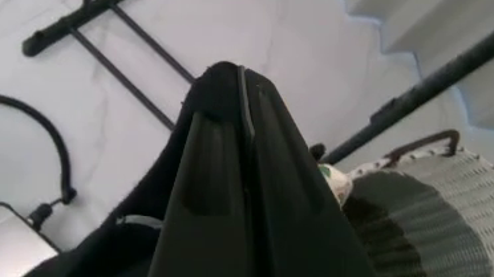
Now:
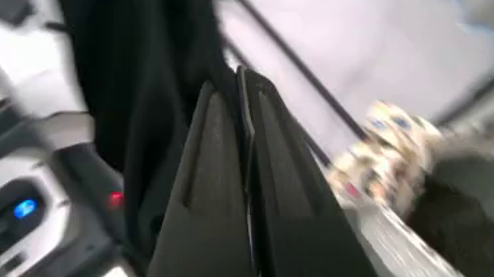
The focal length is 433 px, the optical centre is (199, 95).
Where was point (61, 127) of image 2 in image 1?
out of view
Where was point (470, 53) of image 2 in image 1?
[357, 45]
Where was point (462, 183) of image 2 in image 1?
[366, 196]
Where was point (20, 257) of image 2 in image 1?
out of view
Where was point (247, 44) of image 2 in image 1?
[135, 65]
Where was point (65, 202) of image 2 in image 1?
out of view
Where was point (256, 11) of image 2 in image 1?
[141, 25]
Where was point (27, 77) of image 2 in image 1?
out of view
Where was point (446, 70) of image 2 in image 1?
[338, 66]
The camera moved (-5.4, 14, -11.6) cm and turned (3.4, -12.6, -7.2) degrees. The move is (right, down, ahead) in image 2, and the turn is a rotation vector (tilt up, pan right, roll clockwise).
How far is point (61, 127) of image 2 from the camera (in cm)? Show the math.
In image 1: out of view, so can't triangulate
Depth ≈ 83.5 cm
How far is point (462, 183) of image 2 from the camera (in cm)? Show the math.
In image 1: (366, 196)
Lens distortion: small
Corrected for the turn = (366, 196) rotated by (-3.4, 12.6, 7.2) degrees = (473, 267)
Disparity in y = 267 - 183 = 84 px
Pixels from centre = 267 - 95 = 172 px
Depth = (focal length * move down - pixels from centre * move ahead) / disparity = (433 * 14 - 172 * (-11.6)) / 84 = (6062 - (-1995.2)) / 84 = 8057.2 / 84 = 95.9 cm
